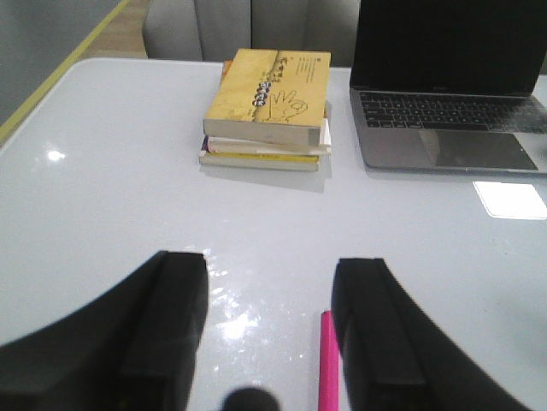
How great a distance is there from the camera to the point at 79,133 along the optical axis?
59.0cm

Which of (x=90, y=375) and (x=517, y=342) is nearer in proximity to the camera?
(x=90, y=375)

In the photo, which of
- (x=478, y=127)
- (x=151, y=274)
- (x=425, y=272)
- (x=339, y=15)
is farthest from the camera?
(x=339, y=15)

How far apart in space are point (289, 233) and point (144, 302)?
375mm

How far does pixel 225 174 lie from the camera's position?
1.751ft

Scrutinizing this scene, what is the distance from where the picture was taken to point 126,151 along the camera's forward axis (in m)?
0.562

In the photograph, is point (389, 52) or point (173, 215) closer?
point (173, 215)

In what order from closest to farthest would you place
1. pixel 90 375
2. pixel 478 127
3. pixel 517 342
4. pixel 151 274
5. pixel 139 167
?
pixel 90 375 → pixel 151 274 → pixel 517 342 → pixel 139 167 → pixel 478 127

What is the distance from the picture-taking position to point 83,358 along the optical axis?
6.7cm

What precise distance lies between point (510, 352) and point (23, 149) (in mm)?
600

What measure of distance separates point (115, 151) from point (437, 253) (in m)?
0.417

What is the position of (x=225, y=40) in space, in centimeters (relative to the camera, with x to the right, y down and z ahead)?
(-11.7, -34.6, 100.0)

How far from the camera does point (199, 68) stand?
2.465ft

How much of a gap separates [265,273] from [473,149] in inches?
13.62

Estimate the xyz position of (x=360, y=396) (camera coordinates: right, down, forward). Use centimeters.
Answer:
(1.6, 4.0, 8.0)

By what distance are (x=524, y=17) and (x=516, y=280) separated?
0.426 m

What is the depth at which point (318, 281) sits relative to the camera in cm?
41.5

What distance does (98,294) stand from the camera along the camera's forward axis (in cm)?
39.6

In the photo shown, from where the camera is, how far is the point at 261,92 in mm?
560

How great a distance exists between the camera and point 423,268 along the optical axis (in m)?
0.431

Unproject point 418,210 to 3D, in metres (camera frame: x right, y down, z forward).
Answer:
(0.169, 0.028, 0.495)

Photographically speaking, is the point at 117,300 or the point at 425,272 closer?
the point at 117,300

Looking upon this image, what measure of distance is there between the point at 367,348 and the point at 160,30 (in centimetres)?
91.2
